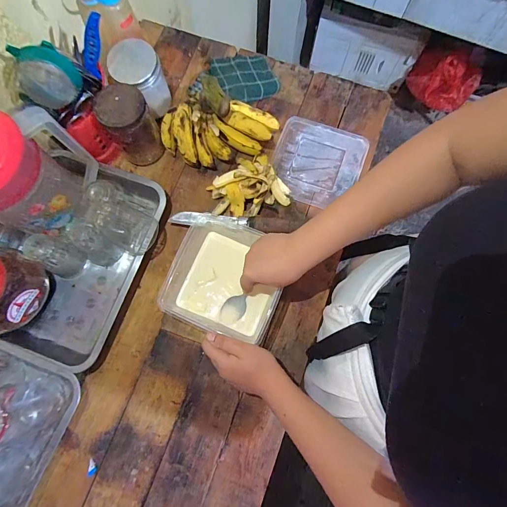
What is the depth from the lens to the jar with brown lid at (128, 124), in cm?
56.6
